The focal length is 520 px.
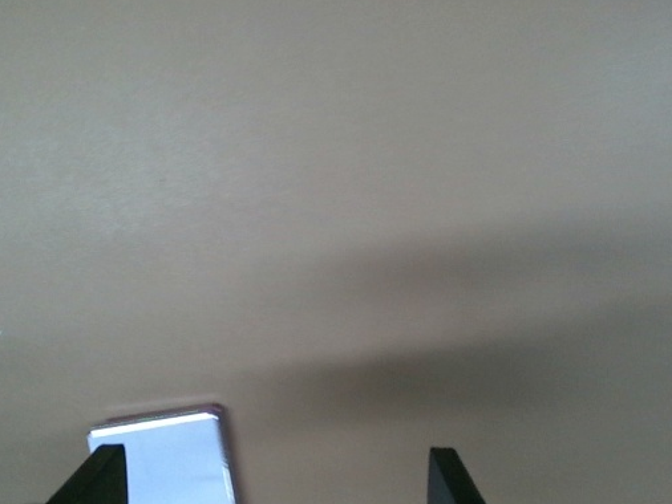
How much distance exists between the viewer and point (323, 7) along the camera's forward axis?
282 millimetres

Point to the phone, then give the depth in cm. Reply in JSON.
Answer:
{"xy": [169, 488], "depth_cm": 28.4}

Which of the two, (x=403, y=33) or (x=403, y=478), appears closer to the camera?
(x=403, y=33)

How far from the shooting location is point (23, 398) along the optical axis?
29.3 centimetres

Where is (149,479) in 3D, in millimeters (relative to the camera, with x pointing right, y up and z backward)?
(-107, -130, -283)

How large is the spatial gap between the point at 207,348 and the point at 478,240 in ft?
0.55

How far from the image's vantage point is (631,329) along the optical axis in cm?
30.0

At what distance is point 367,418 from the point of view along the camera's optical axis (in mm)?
301

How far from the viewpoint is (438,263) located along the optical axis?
29.4cm

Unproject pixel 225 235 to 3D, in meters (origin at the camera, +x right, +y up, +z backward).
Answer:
(-0.063, 0.009, -0.289)

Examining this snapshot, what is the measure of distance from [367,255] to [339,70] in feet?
0.34

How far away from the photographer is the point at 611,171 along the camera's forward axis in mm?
293

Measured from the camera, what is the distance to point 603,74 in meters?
0.29

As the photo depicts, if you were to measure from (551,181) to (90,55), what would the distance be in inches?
10.39

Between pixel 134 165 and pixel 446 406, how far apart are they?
0.23 metres

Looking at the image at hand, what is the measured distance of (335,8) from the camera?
28.2 centimetres
